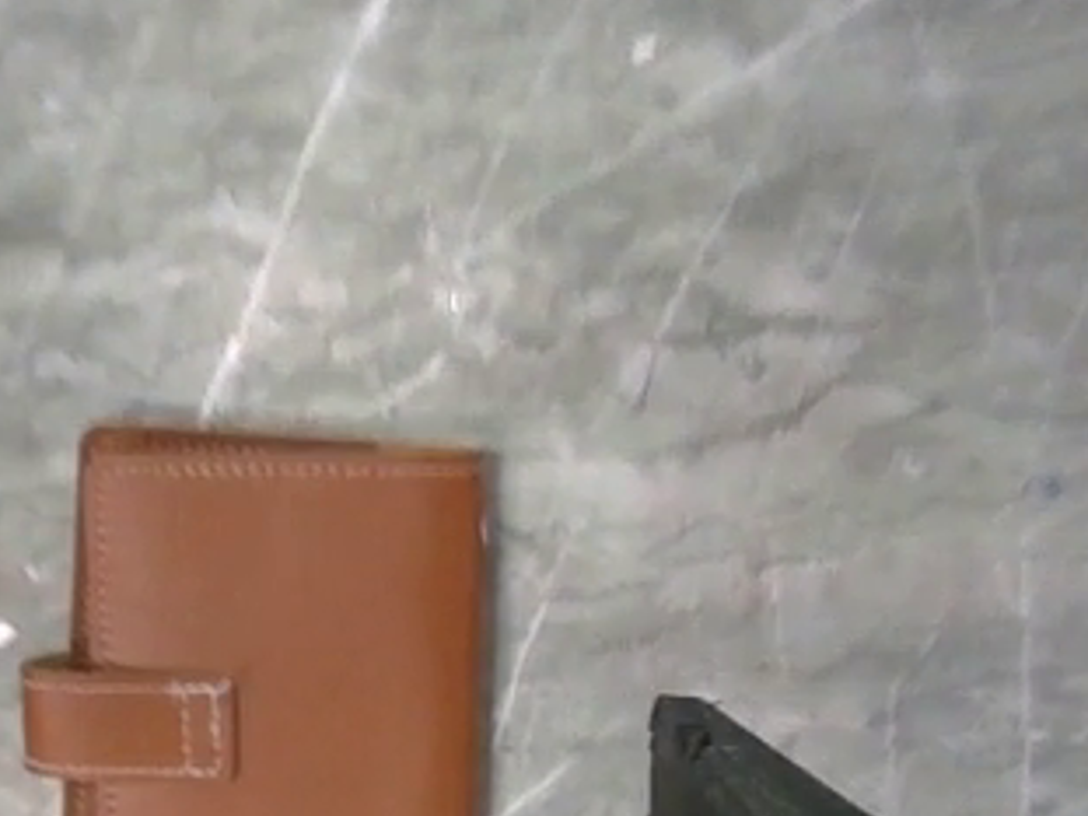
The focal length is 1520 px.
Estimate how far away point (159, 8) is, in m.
0.30
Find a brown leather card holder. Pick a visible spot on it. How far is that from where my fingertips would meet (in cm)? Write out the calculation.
Where the fingertips would meet: pixel (287, 720), depth: about 14.9 cm
Brown leather card holder: pixel (250, 719), depth: about 29.0 cm
Forward = object depth - fingertip depth = 29.0 - 14.9 = 14.1 cm
Right of the fingertips: about -1.3 cm
Down from the fingertips: about 1.8 cm
Distance = sqrt(forward^2 + right^2 + down^2) = sqrt(14.1^2 + (-1.3)^2 + 1.8^2) = 14.3 cm
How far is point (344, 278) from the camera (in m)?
0.29
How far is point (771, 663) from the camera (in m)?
0.28
